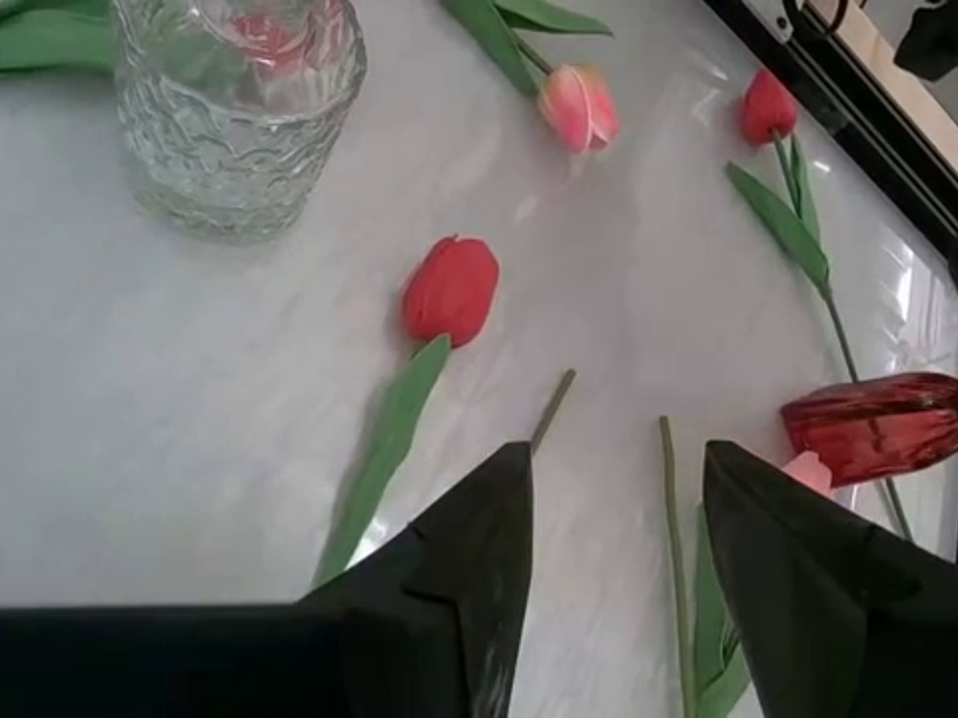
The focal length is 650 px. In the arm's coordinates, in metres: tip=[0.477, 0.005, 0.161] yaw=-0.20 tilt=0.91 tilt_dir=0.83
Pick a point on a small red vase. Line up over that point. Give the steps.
Small red vase: pixel (883, 427)
Where the gripper would land: (351, 551)
Error right in the image ≈ 0.254 m
Error up in the image ≈ 0.072 m
Image right, in the arm's axes = (cos(yaw), sin(yaw)) = (cos(-0.20), sin(-0.20)) = (0.980, -0.199)
Image up, in the arm's axes = (-sin(yaw), cos(yaw)) = (0.199, 0.980)
Move = error right * image right + error up * image up = 0.254 * (0.980, -0.199) + 0.072 * (0.199, 0.980) = (0.263, 0.020) m
Goal = tip + move = (0.477, 0.005) + (0.263, 0.020) = (0.740, 0.025) m
Length of the move = sqrt(0.263^2 + 0.020^2) = 0.264 m
Already lined up (within 0.02 m)? 0.264 >= 0.02, so no
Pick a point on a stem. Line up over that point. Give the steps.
Stem: pixel (665, 427)
Where the gripper would land: (351, 551)
Error right in the image ≈ 0.146 m
Error up in the image ≈ 0.067 m
Image right, in the arm's axes = (cos(yaw), sin(yaw)) = (cos(-0.20), sin(-0.20)) = (0.980, -0.199)
Image up, in the arm's axes = (-sin(yaw), cos(yaw)) = (0.199, 0.980)
Move = error right * image right + error up * image up = 0.146 * (0.980, -0.199) + 0.067 * (0.199, 0.980) = (0.156, 0.037) m
Goal = tip + move = (0.477, 0.005) + (0.156, 0.037) = (0.633, 0.042) m
Length of the move = sqrt(0.156^2 + 0.037^2) = 0.160 m
Already lined up (within 0.02 m)? 0.160 >= 0.02, so no
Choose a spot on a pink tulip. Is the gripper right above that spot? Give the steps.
Pink tulip: pixel (577, 108)
Where the gripper would land: (351, 551)
Error right in the image ≈ 0.069 m
Error up in the image ≈ 0.203 m
Image right, in the arm's axes = (cos(yaw), sin(yaw)) = (cos(-0.20), sin(-0.20)) = (0.980, -0.199)
Image up, in the arm's axes = (-sin(yaw), cos(yaw)) = (0.199, 0.980)
Move = error right * image right + error up * image up = 0.069 * (0.980, -0.199) + 0.203 * (0.199, 0.980) = (0.108, 0.185) m
Goal = tip + move = (0.477, 0.005) + (0.108, 0.185) = (0.585, 0.190) m
Length of the move = sqrt(0.108^2 + 0.185^2) = 0.214 m
Lined up (within 0.02 m)? 0.214 >= 0.02, so no
